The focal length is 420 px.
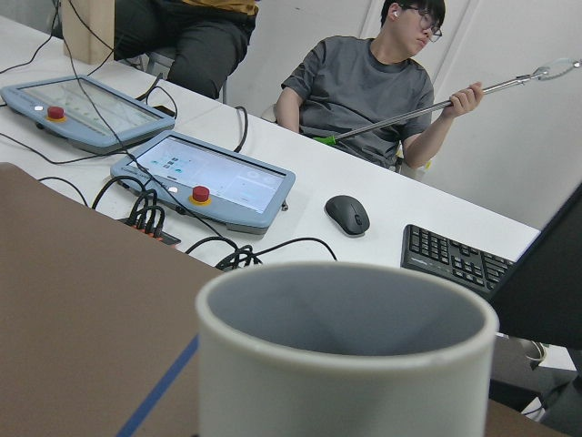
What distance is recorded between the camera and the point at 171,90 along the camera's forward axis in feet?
3.79

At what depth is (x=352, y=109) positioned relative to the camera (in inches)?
57.04

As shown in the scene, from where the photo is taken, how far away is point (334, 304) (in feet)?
0.52

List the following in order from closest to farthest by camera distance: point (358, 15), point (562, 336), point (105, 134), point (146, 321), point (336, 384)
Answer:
point (336, 384) < point (146, 321) < point (562, 336) < point (105, 134) < point (358, 15)

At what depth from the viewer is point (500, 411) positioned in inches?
16.68

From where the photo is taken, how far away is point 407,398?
0.09 metres

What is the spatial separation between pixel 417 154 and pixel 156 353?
3.885ft

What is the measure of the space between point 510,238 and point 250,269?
0.96m

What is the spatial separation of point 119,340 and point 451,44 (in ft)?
6.86

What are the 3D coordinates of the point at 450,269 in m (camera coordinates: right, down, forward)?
(0.287, 0.094, 0.763)

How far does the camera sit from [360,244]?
2.585 ft

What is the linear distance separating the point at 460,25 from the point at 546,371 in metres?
1.80

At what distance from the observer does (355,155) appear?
1413 millimetres

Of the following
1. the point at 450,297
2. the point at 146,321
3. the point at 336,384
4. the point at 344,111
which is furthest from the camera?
the point at 344,111

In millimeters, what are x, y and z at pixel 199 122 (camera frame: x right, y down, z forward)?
(-228, -234, 1038)

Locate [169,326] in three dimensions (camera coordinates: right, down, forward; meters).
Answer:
(-0.119, 0.106, 0.410)

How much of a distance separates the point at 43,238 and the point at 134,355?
0.19 meters

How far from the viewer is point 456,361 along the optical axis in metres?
0.10

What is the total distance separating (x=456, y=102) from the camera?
45.58 inches

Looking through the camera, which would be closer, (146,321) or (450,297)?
(450,297)

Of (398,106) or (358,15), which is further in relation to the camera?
(358,15)

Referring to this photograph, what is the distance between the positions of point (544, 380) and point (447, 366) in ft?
2.09

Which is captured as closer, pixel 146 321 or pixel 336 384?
pixel 336 384
